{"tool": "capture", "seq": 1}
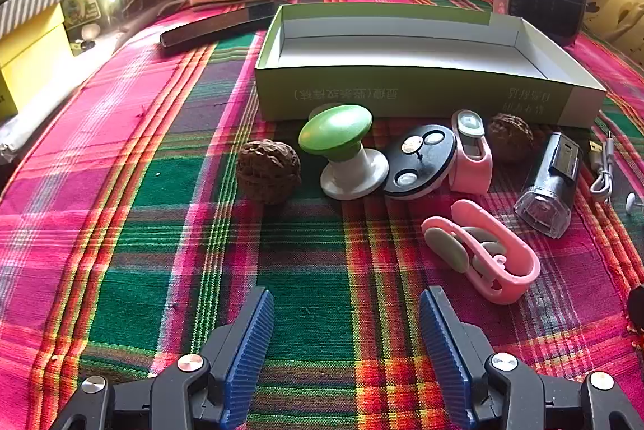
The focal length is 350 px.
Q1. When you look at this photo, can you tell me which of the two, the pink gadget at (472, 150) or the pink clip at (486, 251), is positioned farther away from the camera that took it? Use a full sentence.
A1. Comparing how far the pink gadget at (472, 150) and the pink clip at (486, 251) are from the camera, the farther is the pink gadget.

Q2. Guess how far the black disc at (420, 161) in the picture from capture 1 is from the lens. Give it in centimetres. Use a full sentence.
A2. From where the picture was taken, the black disc at (420, 161) in the picture from capture 1 is about 15.3 centimeters away.

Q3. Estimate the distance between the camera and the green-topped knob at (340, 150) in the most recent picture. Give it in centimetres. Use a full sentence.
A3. The depth of the green-topped knob at (340, 150) in the most recent picture is 13.7 centimeters.

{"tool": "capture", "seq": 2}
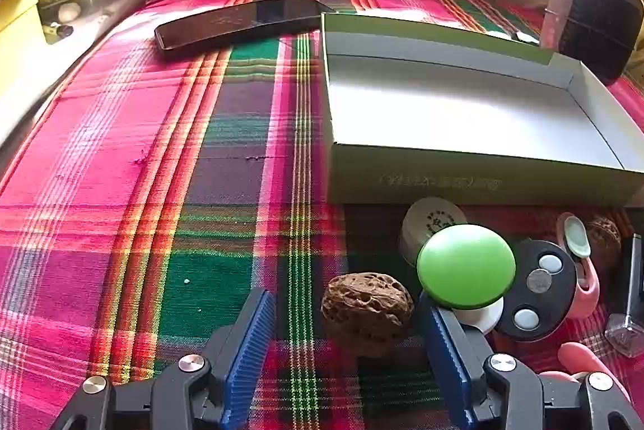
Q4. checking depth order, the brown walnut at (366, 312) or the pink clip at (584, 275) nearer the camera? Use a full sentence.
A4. Depth-wise, of the brown walnut at (366, 312) and the pink clip at (584, 275), the nearer is the brown walnut.

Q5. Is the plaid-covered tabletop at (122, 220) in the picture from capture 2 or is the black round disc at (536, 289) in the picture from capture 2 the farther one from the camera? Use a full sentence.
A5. Comparing the black round disc at (536, 289) in the picture from capture 2 and the plaid-covered tabletop at (122, 220) in the picture from capture 2, the more distant object is the plaid-covered tabletop.

